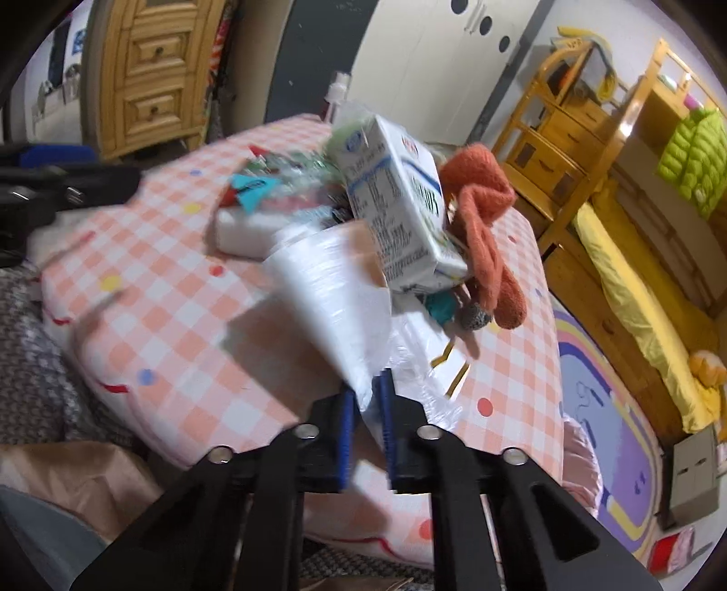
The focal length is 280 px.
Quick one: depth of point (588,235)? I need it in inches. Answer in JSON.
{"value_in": 35}
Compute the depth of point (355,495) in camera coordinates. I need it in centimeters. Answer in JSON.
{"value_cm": 11}
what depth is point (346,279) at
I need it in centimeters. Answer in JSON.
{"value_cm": 11}
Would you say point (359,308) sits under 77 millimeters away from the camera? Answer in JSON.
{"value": false}
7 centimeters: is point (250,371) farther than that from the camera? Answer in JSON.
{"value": true}
